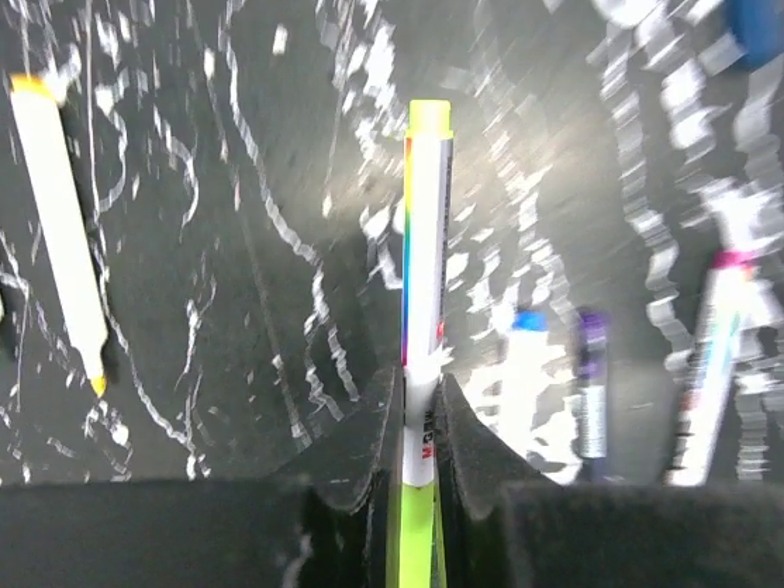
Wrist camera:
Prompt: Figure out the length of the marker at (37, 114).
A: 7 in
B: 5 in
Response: B

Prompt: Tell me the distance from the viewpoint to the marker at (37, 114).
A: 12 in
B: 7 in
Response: B

